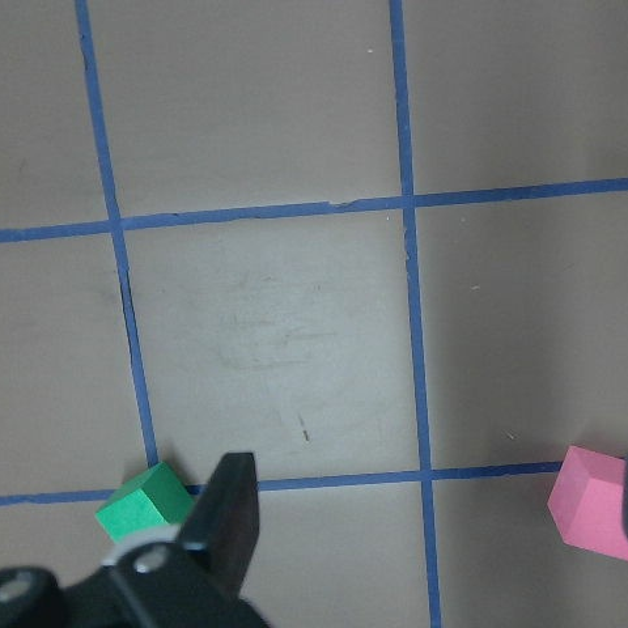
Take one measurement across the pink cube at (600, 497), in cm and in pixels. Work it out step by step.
Physical size ≈ 7.8 cm
Edge pixels: (587, 548), (612, 457)
Apparent size = √((612 - 587)² + (548 - 457)²) = 94 px
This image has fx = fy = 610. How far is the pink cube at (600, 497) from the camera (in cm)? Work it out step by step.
Depth = focal length × physical size / apparent size = 610 × 7.8 / 94 = 50.6 cm
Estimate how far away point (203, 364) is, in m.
0.520
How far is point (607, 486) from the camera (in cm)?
46.8
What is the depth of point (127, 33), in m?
0.463
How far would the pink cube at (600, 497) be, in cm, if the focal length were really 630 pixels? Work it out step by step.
Depth = focal length × physical size / apparent size = 630 × 7.8 / 94 = 52.3 cm
